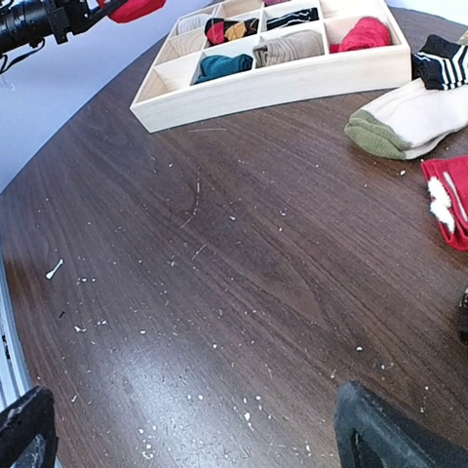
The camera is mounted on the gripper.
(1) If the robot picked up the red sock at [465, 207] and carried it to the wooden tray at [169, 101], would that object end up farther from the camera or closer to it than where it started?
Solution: Farther.
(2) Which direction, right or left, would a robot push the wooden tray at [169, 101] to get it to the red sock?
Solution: Right.
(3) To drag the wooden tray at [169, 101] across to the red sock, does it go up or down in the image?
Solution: Down.
